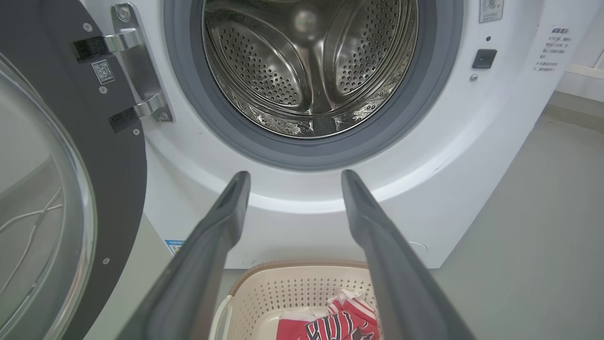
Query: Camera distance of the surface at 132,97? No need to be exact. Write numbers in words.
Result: two hundred sixty-two millimetres
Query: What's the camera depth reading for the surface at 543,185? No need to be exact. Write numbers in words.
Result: seven hundred sixty-nine millimetres
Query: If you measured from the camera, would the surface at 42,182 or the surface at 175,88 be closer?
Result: the surface at 42,182
